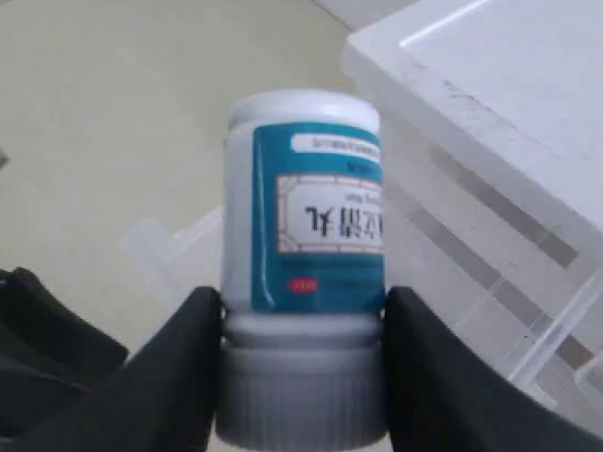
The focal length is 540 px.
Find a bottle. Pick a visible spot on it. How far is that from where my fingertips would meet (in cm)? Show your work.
Where the fingertips would meet: pixel (304, 325), depth ≈ 12.0 cm
Bottle: pixel (302, 265), depth ≈ 9.8 cm
Forward = object depth - fingertip depth = 9.8 - 12.0 = -2.2 cm
Right of the fingertips ≈ 0.0 cm
Down from the fingertips ≈ -1.7 cm
Straight-line distance = sqrt(forward^2 + right^2 + down^2) = sqrt((-2.2)^2 + 0.0^2 + (-1.7)^2) = 2.8 cm
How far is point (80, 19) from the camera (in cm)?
63.6
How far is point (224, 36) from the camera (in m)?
0.635
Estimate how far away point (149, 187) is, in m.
0.488
